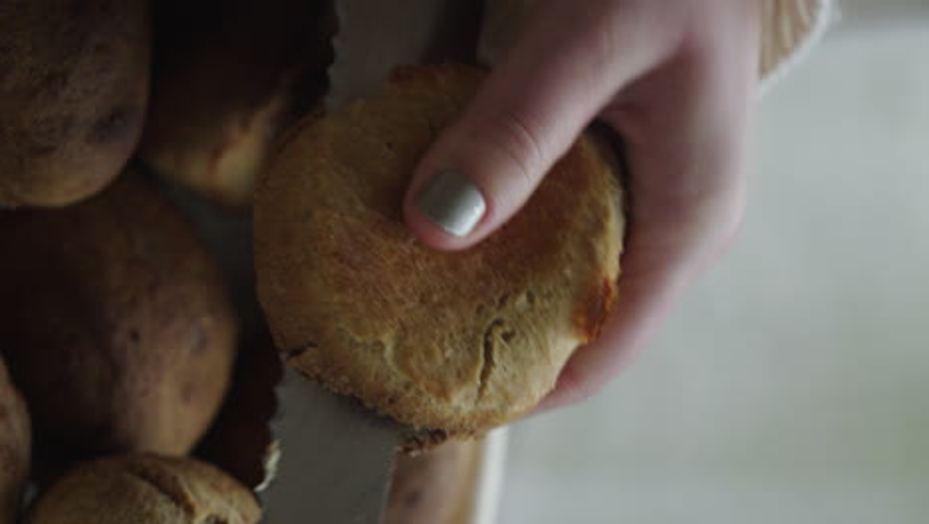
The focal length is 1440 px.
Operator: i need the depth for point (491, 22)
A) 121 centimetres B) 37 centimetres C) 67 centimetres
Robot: B)
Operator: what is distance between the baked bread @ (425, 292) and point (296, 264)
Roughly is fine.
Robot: 3 centimetres
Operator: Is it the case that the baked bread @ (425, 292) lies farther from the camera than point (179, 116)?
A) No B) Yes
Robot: A)
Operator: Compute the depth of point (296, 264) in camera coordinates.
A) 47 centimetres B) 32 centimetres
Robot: B)
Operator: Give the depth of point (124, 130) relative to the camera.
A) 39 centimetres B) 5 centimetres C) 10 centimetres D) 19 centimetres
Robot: A)
